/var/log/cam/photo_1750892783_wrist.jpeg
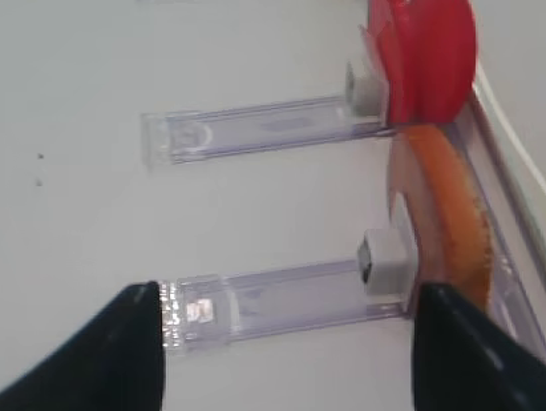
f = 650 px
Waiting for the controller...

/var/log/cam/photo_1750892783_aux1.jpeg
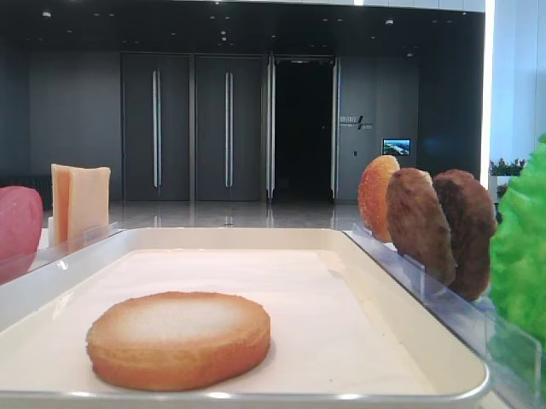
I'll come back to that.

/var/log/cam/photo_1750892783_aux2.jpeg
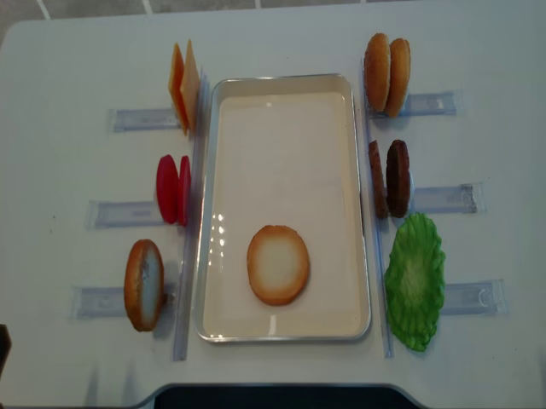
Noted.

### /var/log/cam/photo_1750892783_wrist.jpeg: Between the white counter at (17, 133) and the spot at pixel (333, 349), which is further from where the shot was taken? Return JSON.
{"result": "white counter at (17, 133)"}

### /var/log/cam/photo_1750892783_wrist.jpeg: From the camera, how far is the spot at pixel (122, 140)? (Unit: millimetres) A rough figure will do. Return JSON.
{"result_mm": 400}

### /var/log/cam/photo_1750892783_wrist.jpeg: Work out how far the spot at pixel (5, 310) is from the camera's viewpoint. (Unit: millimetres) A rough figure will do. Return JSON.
{"result_mm": 345}

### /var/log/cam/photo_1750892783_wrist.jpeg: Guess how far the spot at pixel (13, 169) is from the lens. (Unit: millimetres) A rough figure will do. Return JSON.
{"result_mm": 392}

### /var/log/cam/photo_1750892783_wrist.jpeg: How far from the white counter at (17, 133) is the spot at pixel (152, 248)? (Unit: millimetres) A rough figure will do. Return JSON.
{"result_mm": 124}

